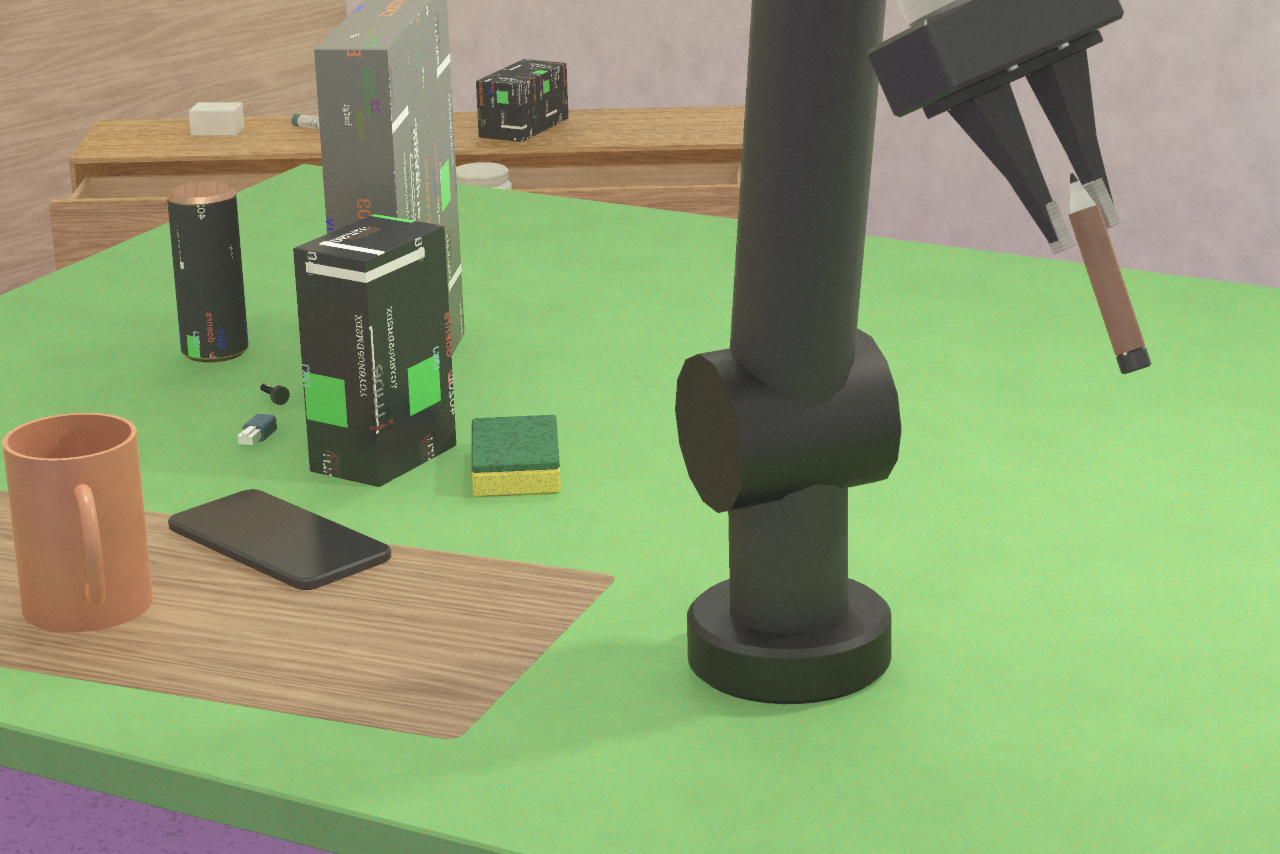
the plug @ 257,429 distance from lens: 2.06 metres.
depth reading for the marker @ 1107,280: 1.29 metres.
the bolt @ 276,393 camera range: 2.12 metres.
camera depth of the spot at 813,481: 1.61 metres.
